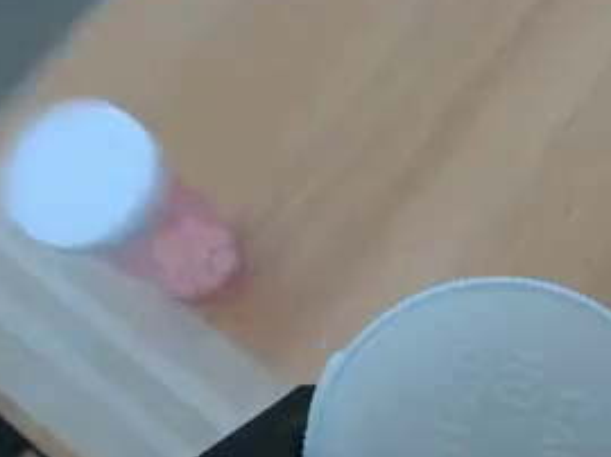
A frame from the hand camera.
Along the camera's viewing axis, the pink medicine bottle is 12.1 cm out.
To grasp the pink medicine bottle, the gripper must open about 2.2 cm.
